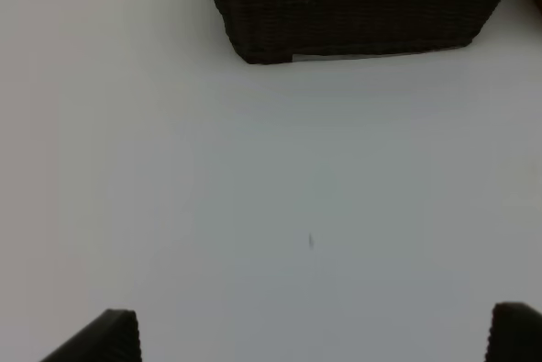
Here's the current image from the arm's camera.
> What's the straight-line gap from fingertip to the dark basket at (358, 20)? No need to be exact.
16 inches
